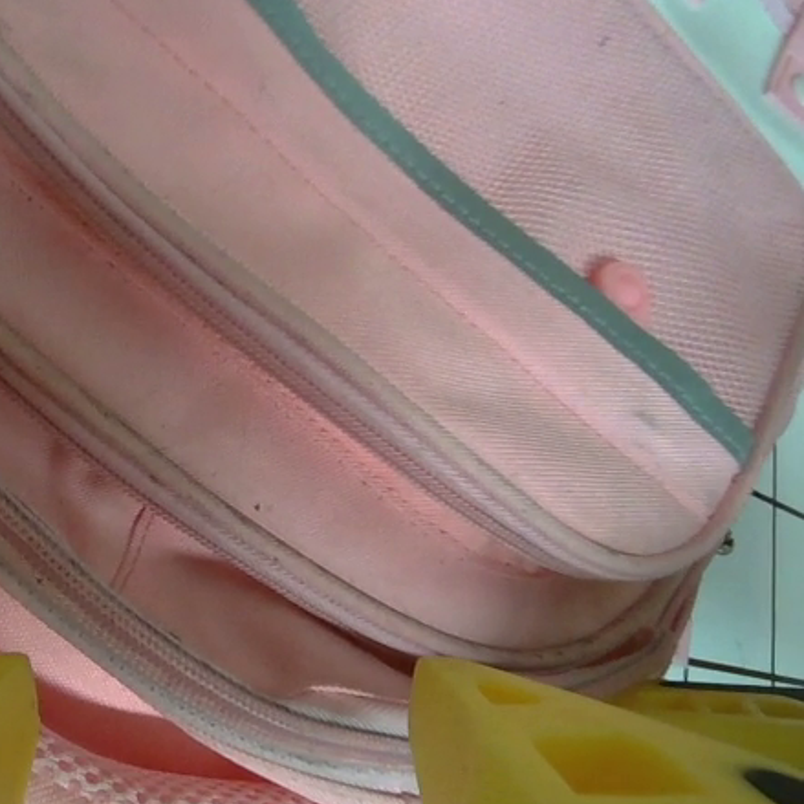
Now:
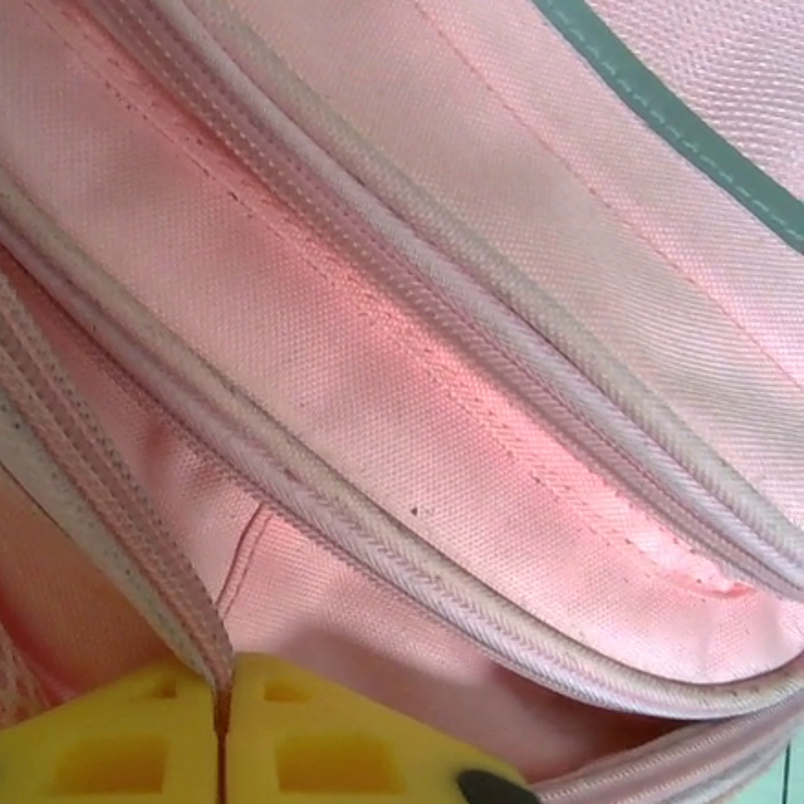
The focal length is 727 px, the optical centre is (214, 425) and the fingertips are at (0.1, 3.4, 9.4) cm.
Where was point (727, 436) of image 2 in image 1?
[488, 443]
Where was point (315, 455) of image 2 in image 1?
[174, 463]
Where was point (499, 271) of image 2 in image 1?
[296, 322]
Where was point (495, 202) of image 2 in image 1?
[302, 269]
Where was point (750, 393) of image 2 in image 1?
[517, 411]
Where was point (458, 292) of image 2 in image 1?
[269, 337]
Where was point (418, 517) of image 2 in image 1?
[260, 511]
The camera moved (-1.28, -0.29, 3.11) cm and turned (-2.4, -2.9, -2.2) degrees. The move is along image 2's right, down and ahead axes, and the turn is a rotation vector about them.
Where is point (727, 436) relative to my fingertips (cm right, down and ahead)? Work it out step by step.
Match in image 1: (488, 443)
Lens distortion: small
Corrected for the turn = (488, 443) rotated by (2.4, 2.9, 2.2) degrees = (530, 424)
Disparity in x = 530 - 727 = -197 px
Pixels from centre = 530 - 214 = 316 px
Depth = (focal length · move right - pixels from centre · move ahead) / disparity = (727 · (-1.28) - 316 · 3.11) / (-197) = (-930.56 - 982.76) / (-197) = -1913.32 / (-197) = 9.7 cm
Right of the camera = (x - centre x) · depth / focal length = (727 - 214) · 9.7 / 727 = 6.8 cm
Down from the camera = (y - centre y) · depth / focal length = (436 - 425) · 9.7 / 727 = 0.1 cm
From the fingertips = (right, down, depth) - fingertips = (6.8, 0.1, 9.7) - (0.1, 3.4, 9.4) = (6.7, -3.3, 0.3) cm
Would closing now pinch that exact spot? no
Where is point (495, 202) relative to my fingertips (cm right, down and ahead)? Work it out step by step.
Match in image 1: (302, 269)
Lens distortion: small
Corrected for the turn = (302, 269) rotated by (2.4, 2.9, 2.2) degrees = (347, 240)
Disparity in x = 347 - 495 = -148 px
Pixels from centre = 347 - 214 = 133 px
Depth = (focal length · move right - pixels from centre · move ahead) / disparity = (727 · (-1.28) - 133 · 3.11) / (-148) = (-930.56 - 413.63) / (-148) = -1344.19 / (-148) = 9.1 cm
Right of the camera = (x - centre x) · depth / focal length = (495 - 214) · 9.1 / 727 = 3.5 cm
Down from the camera = (y - centre y) · depth / focal length = (202 - 425) · 9.1 / 727 = -2.8 cm
From the fingertips = (right, down, depth) - fingertips = (3.5, -2.8, 9.1) - (0.1, 3.4, 9.4) = (3.4, -6.2, -0.3) cm
Would closing now pinch that exact spot? no
